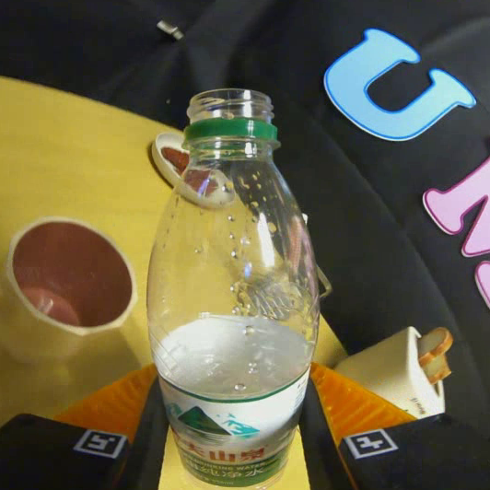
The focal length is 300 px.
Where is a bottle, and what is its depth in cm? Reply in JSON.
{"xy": [232, 303], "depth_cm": 8.9}
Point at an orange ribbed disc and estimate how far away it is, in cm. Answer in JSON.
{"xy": [115, 401], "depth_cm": 9.7}
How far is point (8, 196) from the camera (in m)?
0.286
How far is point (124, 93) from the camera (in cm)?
86.3
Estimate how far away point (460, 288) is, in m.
0.479
